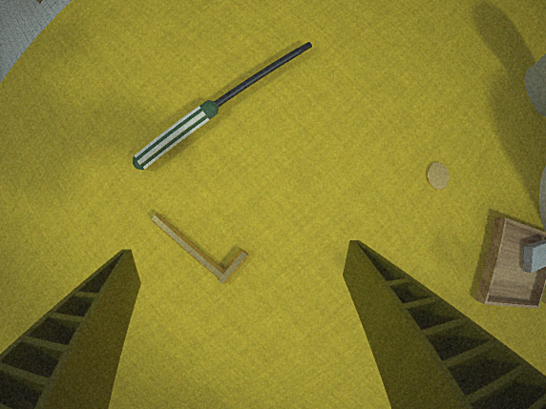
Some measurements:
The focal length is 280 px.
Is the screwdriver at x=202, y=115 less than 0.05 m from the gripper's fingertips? no
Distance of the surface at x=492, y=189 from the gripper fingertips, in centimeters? 22.3 cm in a straight line.
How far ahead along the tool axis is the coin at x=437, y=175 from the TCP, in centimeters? Approximately 8.7 cm.
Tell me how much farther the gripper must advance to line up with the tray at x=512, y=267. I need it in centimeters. 4.1 cm in the pointing direction.
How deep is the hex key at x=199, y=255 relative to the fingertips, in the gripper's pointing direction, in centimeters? Approximately 7.8 cm.
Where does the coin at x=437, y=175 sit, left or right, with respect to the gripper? It's right for the coin at x=437, y=175.
